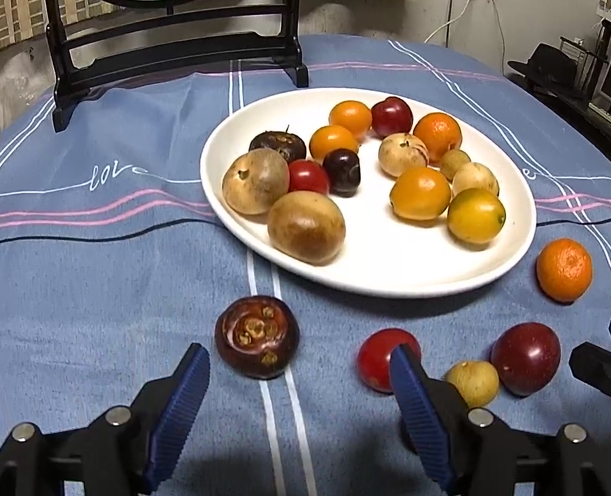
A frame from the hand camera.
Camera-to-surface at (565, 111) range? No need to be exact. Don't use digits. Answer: eighty-nine centimetres
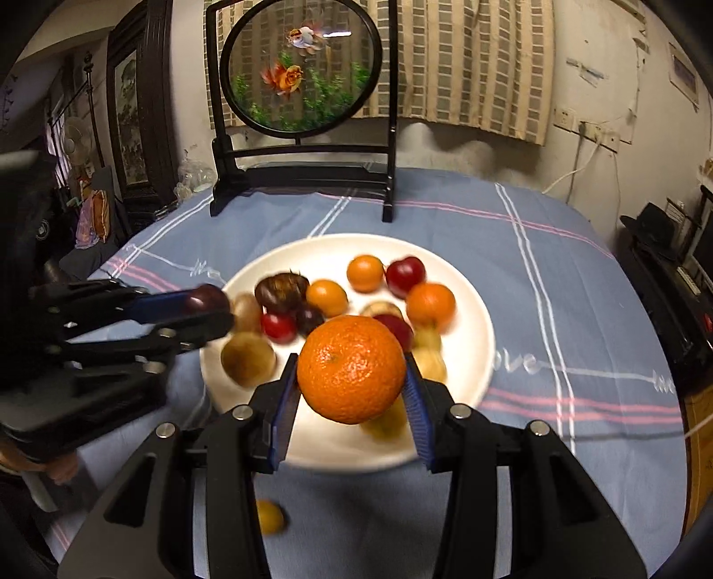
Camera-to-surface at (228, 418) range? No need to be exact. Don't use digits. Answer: seven centimetres
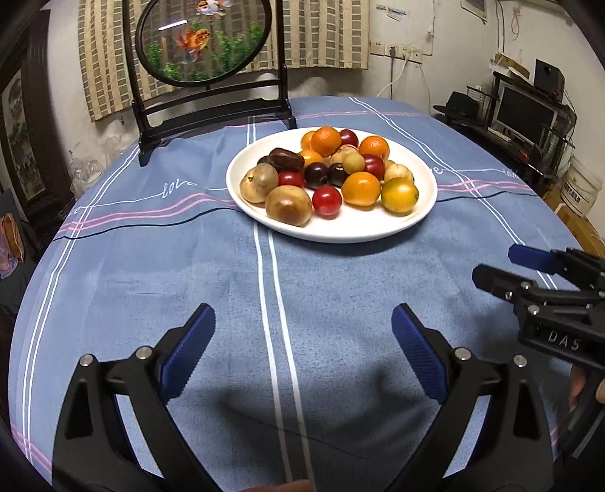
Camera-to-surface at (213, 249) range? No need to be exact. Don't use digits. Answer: twenty-two centimetres
